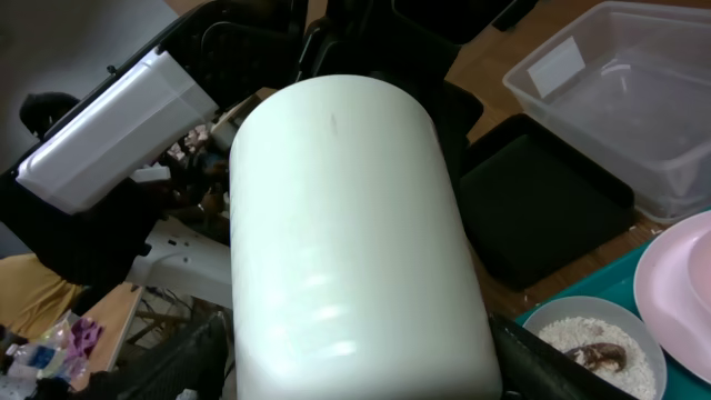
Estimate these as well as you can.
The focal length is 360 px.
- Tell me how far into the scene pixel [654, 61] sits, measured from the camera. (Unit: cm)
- Approximately 52.1 centimetres.
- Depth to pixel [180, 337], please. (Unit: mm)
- Somewhere near 76 millimetres.
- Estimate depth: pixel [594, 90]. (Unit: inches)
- Depth: 22.6 inches.
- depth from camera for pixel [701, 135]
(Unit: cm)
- Somewhere near 42.6 centimetres.
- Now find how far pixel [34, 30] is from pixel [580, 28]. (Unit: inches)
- 132.0 inches or so.
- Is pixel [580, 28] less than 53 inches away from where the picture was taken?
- Yes
